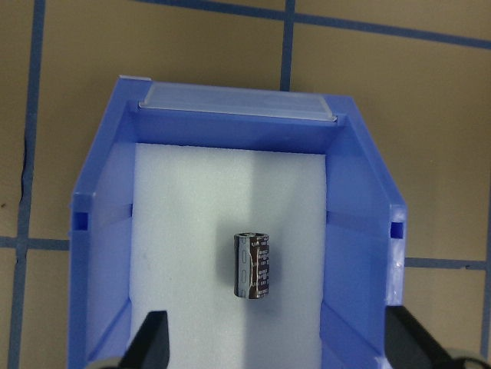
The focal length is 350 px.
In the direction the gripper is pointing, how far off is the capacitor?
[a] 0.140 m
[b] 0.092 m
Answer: a
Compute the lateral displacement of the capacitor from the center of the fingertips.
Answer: Left 0.009 m.
